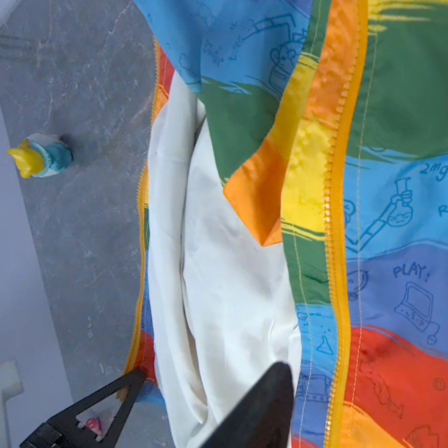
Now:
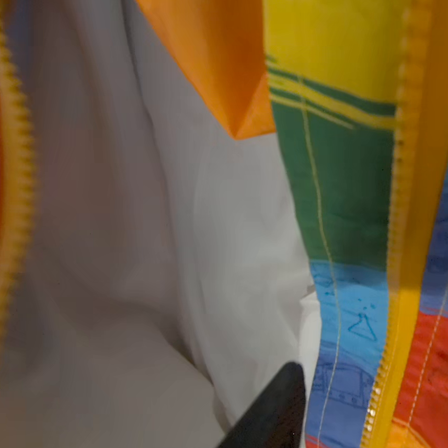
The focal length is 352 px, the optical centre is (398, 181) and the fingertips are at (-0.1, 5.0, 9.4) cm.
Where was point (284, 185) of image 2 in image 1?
[280, 268]
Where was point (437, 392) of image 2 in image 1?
[364, 376]
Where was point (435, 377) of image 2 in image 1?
[362, 366]
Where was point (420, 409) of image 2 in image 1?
[357, 390]
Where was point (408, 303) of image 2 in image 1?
[346, 323]
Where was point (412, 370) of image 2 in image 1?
[351, 366]
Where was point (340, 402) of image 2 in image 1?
[313, 401]
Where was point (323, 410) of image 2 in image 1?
[303, 410]
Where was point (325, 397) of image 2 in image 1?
[304, 400]
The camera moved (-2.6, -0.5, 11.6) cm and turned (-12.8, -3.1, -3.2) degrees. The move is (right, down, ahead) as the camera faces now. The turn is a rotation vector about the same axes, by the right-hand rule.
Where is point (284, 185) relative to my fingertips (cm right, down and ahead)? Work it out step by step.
In image 1: (280, 268)
Lens distortion: small
Without the rotation = (280, 268) rotated by (12.8, 3.1, 3.2) degrees = (301, 181)
Parallax in x = 301 - 284 = 17 px
Pixels from centre = 301 - 398 = -97 px
Depth = (focal length × move right - pixels from centre × move ahead) / parallax = (352 × (-2.6) - (-97) × 11.6) / 17 = (-915.2 - (-1125.2)) / 17 = 210 / 17 = 12.4 cm
Right of the camera = (x - centre x) × depth / focal length = (284 - 398) × 12.4 / 352 = -4.0 cm
Down from the camera = (y - centre y) × depth / focal length = (185 - 181) × 12.4 / 352 = 0.1 cm
From the fingertips = (right, down, depth) - fingertips = (-4.0, 0.1, 12.4) - (-0.1, 5.0, 9.4) = (-3.9, -4.9, 3.0) cm
Would closing now pinch that exact spot? no
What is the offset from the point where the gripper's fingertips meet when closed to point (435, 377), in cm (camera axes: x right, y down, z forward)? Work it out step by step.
In image 1: (362, 366)
Lens distortion: small, but non-square pixels can throw off triangulation
Depth ≈ 9.8 cm
Right of the camera ≈ 1.0 cm
Down from the camera ≈ 5.1 cm
From the fingertips = (right, down, depth) - fingertips = (1.0, 5.1, 9.8) - (-0.1, 5.0, 9.4) = (1.1, 0.1, 0.4) cm
Would closing now pinch that exact spot? yes
